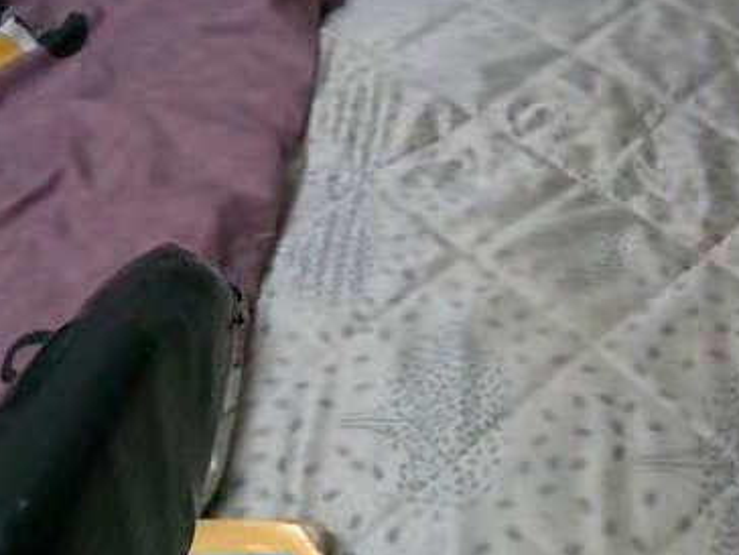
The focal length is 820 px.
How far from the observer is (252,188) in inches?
19.79

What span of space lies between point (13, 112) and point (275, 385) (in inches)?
11.64

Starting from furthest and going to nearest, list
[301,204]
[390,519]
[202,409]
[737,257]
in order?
1. [301,204]
2. [737,257]
3. [390,519]
4. [202,409]

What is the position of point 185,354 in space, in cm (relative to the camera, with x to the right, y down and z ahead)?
(-1.8, 0.8, 8.4)

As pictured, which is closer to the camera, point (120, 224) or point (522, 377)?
point (522, 377)

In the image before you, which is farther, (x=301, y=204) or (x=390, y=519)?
(x=301, y=204)

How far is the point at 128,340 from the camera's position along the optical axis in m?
0.07

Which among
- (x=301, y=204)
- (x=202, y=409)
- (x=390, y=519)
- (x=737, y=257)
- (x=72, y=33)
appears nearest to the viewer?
(x=202, y=409)

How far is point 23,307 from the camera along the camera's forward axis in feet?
1.54

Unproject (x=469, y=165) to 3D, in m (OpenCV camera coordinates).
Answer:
(0.065, -0.071, 0.525)

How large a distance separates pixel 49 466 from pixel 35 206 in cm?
49.1

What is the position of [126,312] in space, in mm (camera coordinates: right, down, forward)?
(-22, 3, 79)

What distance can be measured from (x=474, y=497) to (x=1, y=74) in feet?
1.51

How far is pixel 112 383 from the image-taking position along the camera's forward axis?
71 mm

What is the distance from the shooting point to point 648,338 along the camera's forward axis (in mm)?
428

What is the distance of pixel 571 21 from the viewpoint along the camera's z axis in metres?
0.60

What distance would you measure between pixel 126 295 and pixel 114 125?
1.635 ft

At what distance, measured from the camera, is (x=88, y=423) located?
0.220 feet

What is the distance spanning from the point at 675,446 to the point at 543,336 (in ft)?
0.29

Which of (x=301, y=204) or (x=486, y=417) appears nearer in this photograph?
(x=486, y=417)

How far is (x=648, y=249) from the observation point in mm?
465

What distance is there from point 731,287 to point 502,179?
0.15 metres

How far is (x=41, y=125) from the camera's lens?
57.0 cm
